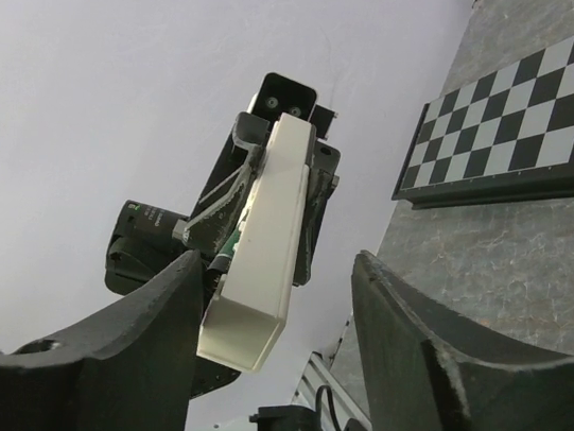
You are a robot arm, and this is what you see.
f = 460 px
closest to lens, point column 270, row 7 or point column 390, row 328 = point column 390, row 328
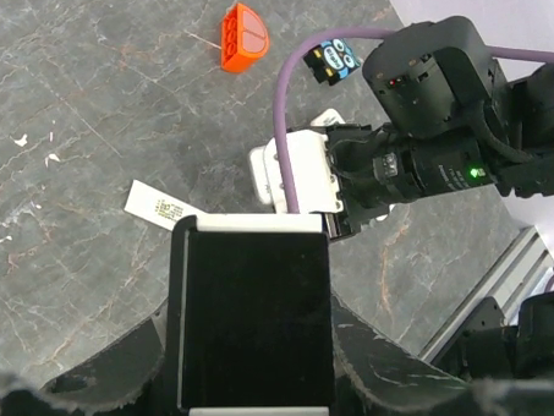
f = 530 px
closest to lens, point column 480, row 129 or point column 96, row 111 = point column 480, row 129
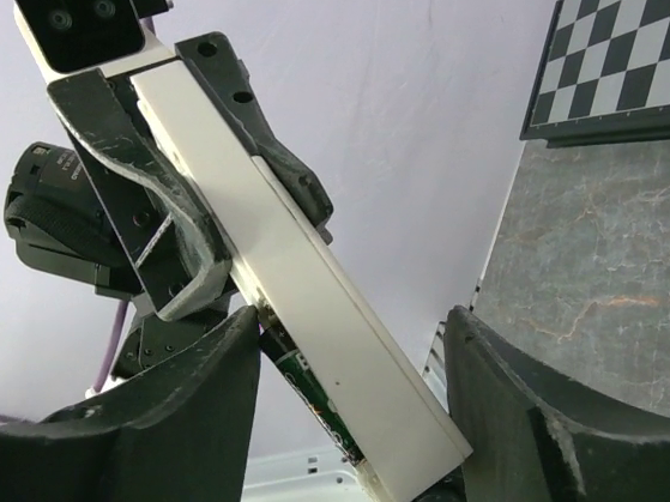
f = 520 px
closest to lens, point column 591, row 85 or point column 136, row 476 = point column 136, row 476
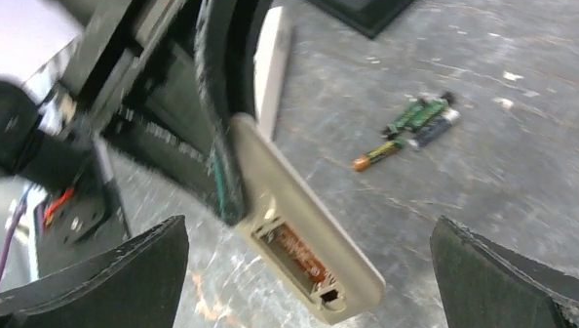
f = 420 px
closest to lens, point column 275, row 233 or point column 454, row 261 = point column 454, row 261
